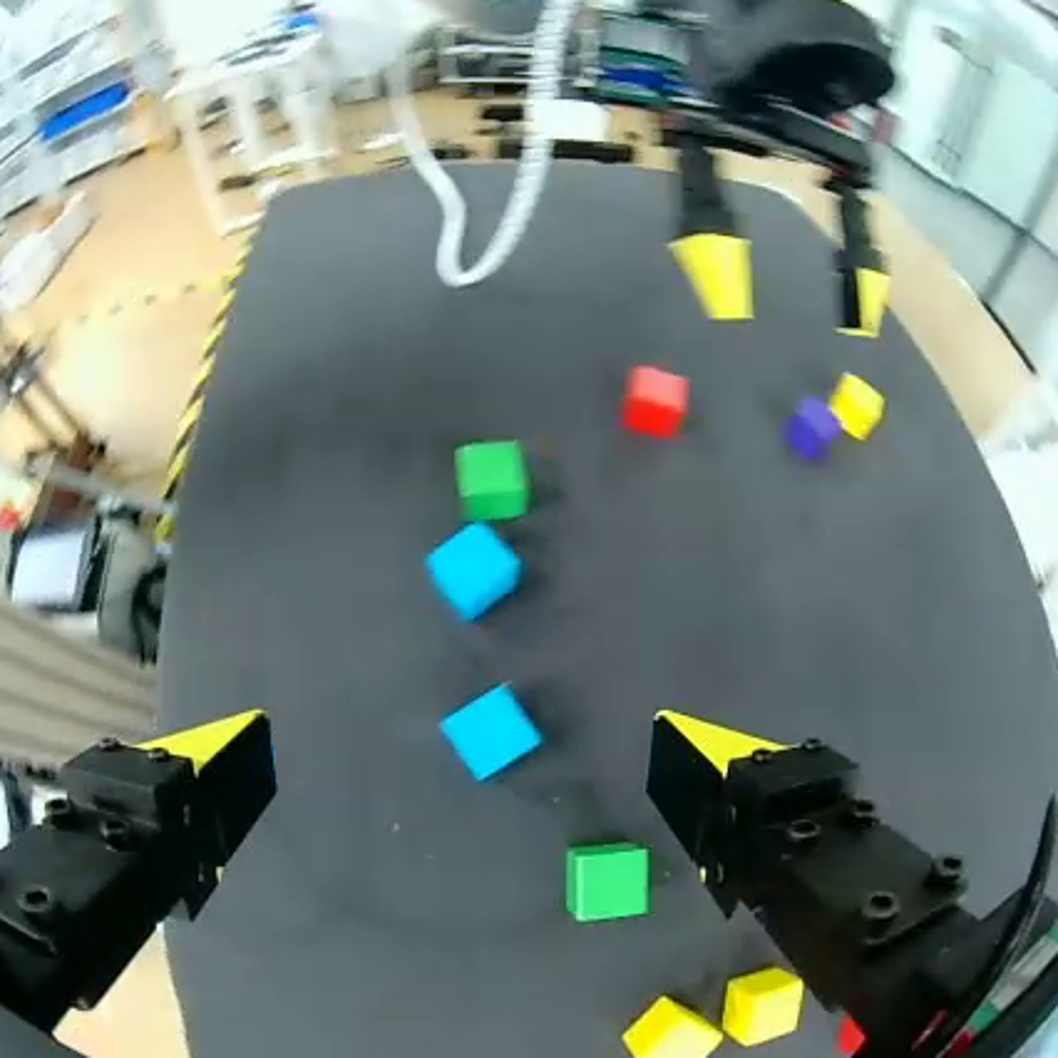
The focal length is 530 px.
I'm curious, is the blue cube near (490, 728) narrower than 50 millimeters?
Yes.

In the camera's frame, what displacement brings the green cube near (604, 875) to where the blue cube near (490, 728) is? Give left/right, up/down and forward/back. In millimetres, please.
Left 46 millimeters / up 58 millimeters / forward 30 millimeters.

